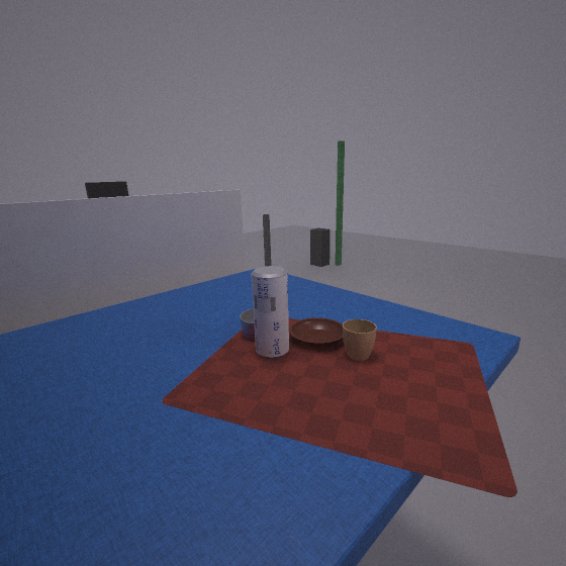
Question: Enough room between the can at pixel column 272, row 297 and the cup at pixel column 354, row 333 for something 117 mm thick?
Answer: no

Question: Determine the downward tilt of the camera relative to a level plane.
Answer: 18 deg

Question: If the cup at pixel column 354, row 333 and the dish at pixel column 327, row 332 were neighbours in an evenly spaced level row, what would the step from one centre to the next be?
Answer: 81 mm

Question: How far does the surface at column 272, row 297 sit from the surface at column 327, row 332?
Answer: 158 mm

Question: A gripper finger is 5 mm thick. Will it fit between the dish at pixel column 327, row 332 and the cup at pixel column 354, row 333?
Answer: yes

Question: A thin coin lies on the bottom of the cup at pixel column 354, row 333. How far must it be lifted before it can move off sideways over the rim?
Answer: 42 mm

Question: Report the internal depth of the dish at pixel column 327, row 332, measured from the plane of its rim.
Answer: 14 mm

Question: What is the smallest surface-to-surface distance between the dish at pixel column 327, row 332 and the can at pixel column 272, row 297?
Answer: 11 mm

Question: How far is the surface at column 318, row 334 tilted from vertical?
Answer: 89 deg

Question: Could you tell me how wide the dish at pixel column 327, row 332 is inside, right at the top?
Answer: 87 mm

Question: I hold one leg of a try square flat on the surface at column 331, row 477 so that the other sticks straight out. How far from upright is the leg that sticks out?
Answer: 0 deg

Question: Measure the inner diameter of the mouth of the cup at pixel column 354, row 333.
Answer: 47 mm

